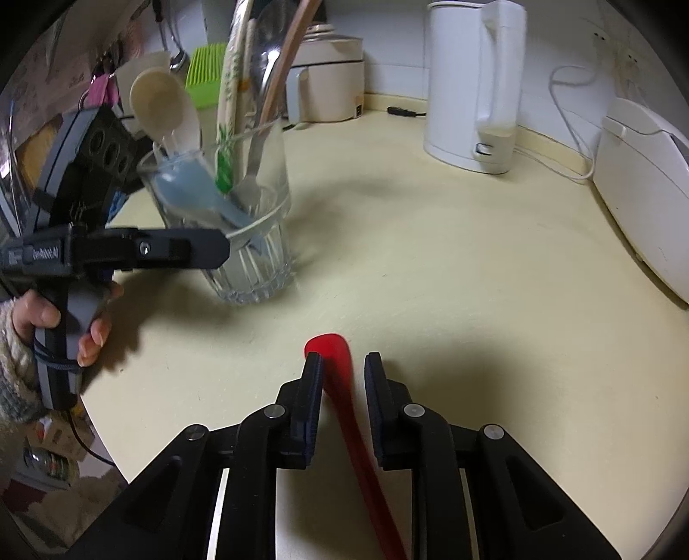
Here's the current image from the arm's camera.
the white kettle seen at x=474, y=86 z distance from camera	210 millimetres
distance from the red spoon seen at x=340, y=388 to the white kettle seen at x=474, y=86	342 millimetres
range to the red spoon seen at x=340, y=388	130 millimetres
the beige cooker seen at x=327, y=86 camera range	386 millimetres
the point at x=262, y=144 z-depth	112 millimetres
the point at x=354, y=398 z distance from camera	131 millimetres
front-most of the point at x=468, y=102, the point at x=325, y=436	the point at x=325, y=436
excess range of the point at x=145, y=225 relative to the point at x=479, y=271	82 millimetres
